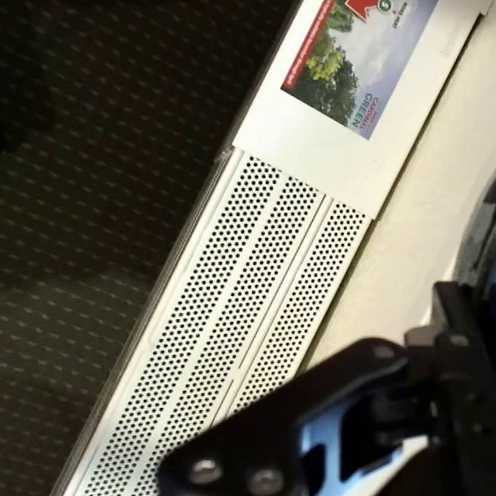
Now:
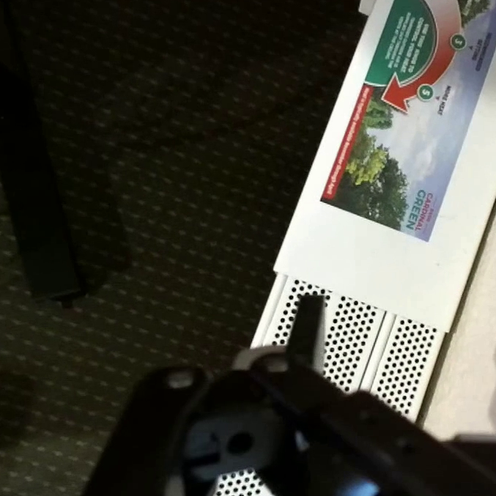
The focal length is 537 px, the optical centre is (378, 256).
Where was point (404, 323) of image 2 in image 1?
[339, 206]
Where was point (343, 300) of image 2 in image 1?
[291, 179]
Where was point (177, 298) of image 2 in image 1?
[103, 168]
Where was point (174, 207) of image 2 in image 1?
[105, 73]
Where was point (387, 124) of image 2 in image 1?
[348, 28]
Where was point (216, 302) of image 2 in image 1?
[143, 177]
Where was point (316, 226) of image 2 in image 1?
[274, 111]
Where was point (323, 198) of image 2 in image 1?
[283, 87]
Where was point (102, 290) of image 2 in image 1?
[21, 148]
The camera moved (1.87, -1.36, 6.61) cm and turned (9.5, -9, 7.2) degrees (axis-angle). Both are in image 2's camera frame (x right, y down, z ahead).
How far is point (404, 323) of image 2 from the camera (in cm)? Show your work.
In image 1: (339, 206)
Lens distortion: small
With the camera's turn undone = (339, 206) rotated by (-9.5, 9, -7.2) degrees = (423, 295)
Parallax in y = 295 - 323 = -28 px
Pixels from centre = 295 - 256 = 39 px
Depth = (focal length * move down - pixels from centre * move ahead) / parallax = (537 * (-1.36) - 39 * 6.61) / (-28) = (-730.32 - 257.79) / (-28) = -988.11 / (-28) = 35.3 cm
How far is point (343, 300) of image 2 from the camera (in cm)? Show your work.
In image 1: (291, 179)
Lens distortion: small
With the camera's turn undone = (291, 179) rotated by (-9.5, 9, -7.2) degrees = (373, 275)
Parallax in x = 373 - 343 = 30 px
Pixels from centre = 373 - 378 = -5 px
Depth = (focal length * move right - pixels from centre * move ahead) / parallax = (537 * 1.87 - (-5) * 6.61) / 30 = (1004.19 - (-33.05)) / 30 = 1037.24 / 30 = 34.6 cm
